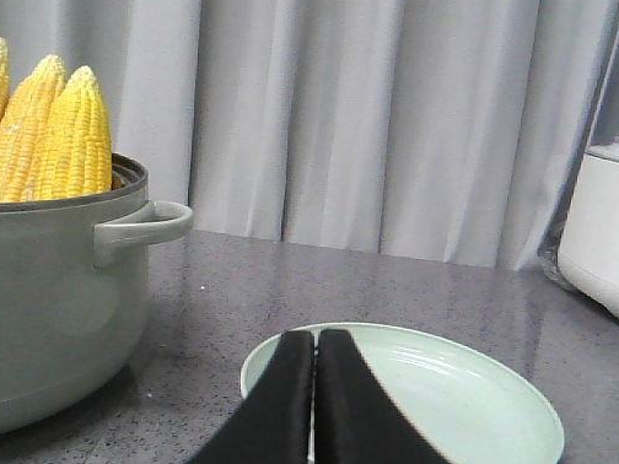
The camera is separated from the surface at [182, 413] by 0.38 meters.
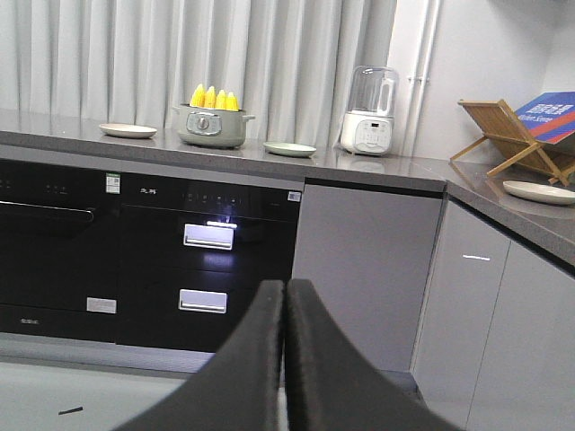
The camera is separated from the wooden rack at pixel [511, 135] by 1.68 meters.
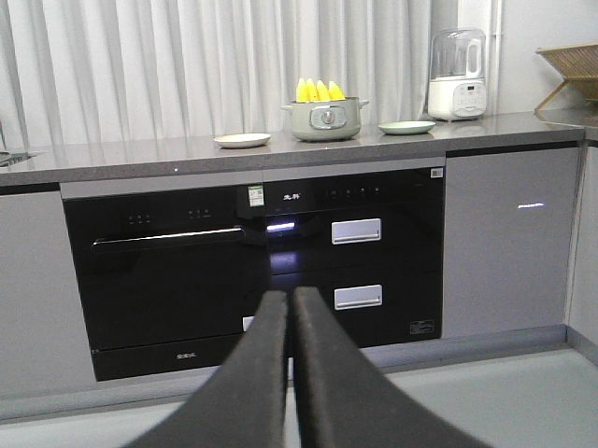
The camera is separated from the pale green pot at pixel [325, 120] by 1.50 meters.
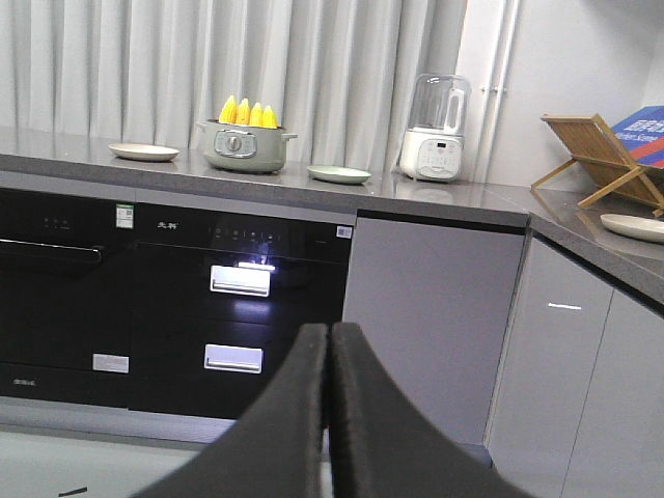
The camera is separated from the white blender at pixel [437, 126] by 1.84 meters.
